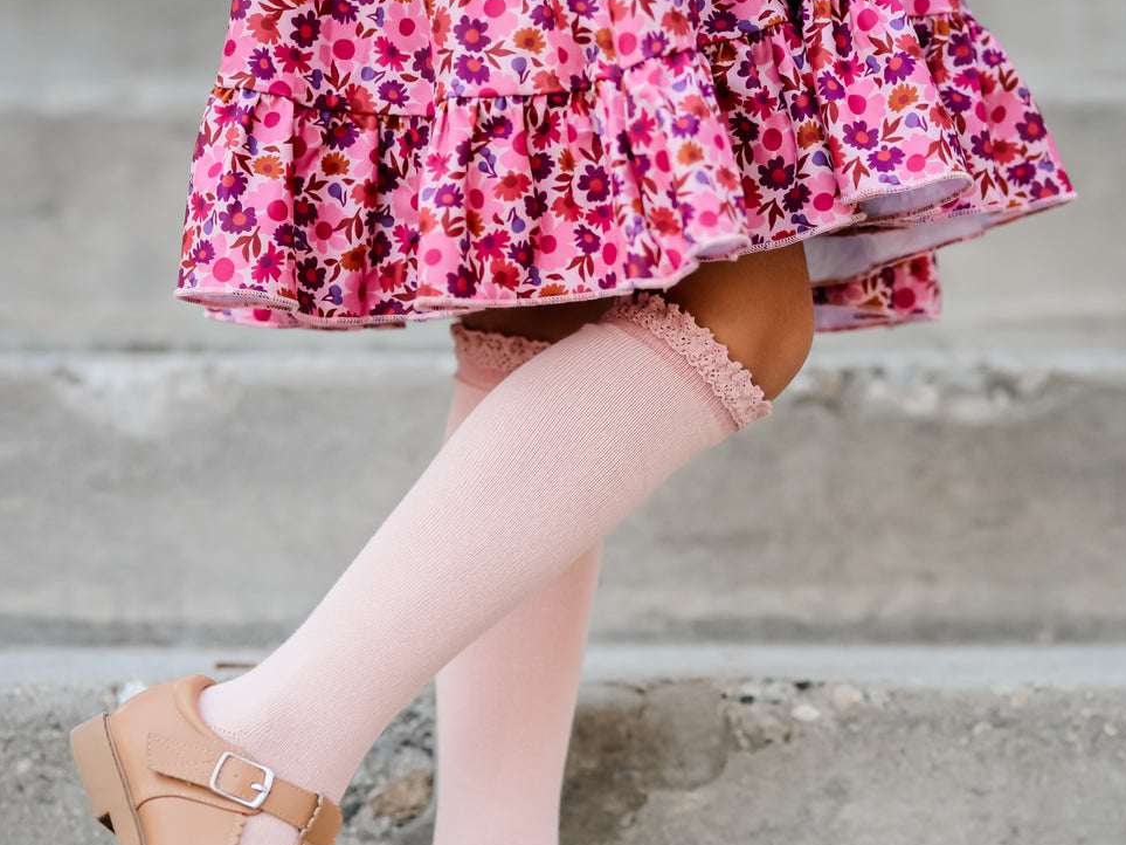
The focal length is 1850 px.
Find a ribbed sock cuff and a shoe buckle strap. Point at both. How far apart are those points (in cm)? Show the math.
Ribbed sock cuff: at (693, 356), depth ~ 93.3 cm
Shoe buckle strap: at (244, 784), depth ~ 89.7 cm
Offset across the image ~ 30.5 cm
Depth offset = 93.3 - 89.7 = 3.6 cm
Total distance = sqrt(offset across the image**2 + depth offset**2) = sqrt(30.5**2 + 3.6**2) = 30.7 cm
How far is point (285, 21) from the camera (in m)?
0.94
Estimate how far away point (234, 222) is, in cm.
92.6
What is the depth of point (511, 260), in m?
0.90
